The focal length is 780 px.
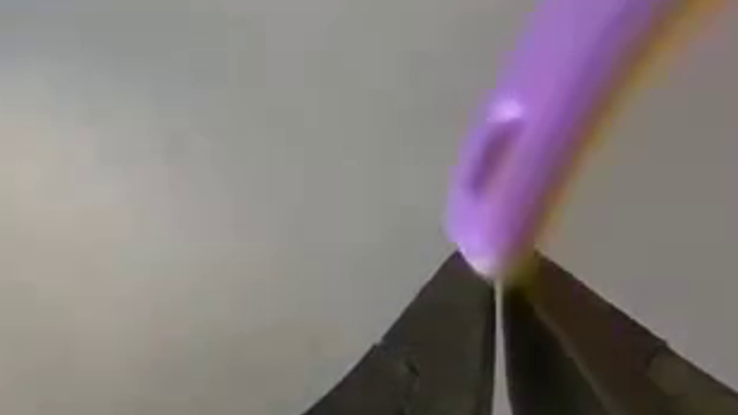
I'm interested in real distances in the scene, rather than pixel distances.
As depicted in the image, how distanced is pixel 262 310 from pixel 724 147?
11.2 cm

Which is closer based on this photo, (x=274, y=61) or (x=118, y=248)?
(x=274, y=61)

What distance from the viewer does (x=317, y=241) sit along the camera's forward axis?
7.33 inches

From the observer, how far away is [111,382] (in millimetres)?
213

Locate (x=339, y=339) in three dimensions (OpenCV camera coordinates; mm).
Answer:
(-7, 31, 186)

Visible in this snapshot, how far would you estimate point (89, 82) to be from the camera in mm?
207

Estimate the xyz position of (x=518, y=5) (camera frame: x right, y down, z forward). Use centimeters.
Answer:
(3.2, -4.3, 16.2)

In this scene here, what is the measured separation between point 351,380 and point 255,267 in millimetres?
126

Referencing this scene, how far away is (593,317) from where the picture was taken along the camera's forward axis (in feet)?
0.264

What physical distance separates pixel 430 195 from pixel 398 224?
0.033 feet

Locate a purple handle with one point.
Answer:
[614,17]

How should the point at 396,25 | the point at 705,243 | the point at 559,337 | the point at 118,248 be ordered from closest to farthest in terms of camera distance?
the point at 559,337 < the point at 705,243 < the point at 396,25 < the point at 118,248

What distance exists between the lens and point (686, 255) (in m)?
0.155

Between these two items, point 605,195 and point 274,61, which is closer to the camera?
point 605,195

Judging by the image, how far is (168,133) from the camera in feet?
0.654

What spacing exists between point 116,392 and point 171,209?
52mm

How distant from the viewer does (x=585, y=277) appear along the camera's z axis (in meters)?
0.163

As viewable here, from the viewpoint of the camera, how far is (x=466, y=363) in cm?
7.1
